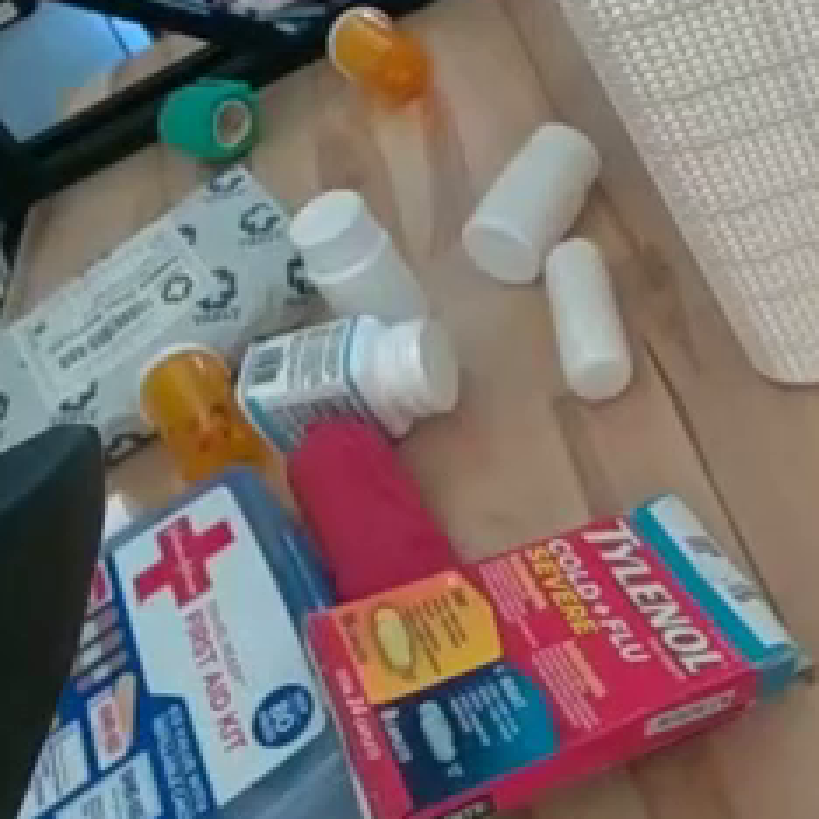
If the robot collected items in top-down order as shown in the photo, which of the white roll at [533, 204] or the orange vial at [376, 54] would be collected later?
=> The white roll
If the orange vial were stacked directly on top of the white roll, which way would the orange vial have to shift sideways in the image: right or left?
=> Right
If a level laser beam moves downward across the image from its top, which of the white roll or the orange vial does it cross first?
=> The orange vial
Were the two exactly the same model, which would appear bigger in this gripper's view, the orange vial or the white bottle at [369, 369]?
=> The white bottle
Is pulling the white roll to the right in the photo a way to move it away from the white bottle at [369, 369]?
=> Yes
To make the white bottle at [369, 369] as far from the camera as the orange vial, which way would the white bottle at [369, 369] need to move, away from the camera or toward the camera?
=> Away from the camera
